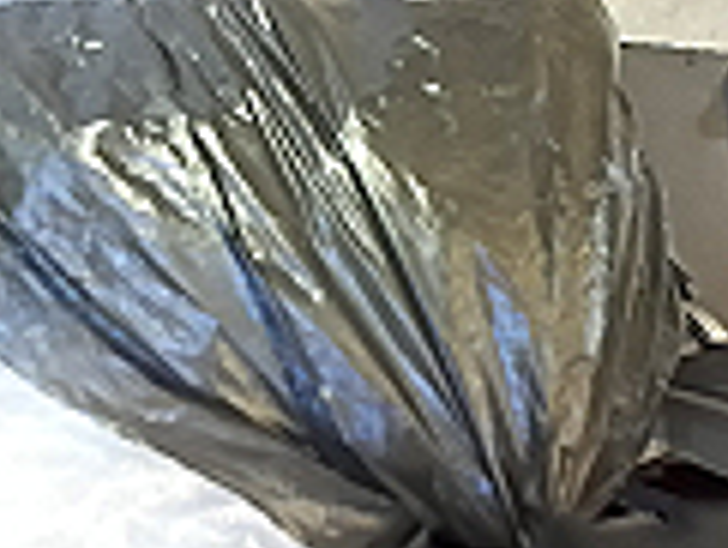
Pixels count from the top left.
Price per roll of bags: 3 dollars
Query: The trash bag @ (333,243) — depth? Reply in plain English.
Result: 13.5 cm, roughly.
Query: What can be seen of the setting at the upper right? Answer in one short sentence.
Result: There is a plain, pale beige or grey surface there.
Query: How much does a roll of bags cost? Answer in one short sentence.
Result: A roll of bags costs 3 dollars.
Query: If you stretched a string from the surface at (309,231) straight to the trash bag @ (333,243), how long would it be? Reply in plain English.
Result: Close to 0.7 cm.
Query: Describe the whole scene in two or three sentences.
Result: A shiny, greyish plastic bag fills most of the blurry close-up, with its folds gathering toward the bottom. Bluish and brownish tones show across it. There is a bright white area at the lower left, with dark shapes at the lower right.
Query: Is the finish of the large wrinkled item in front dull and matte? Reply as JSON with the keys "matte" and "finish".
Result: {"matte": false, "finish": "shiny"}
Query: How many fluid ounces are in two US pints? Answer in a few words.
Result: 32 US fluid ounces
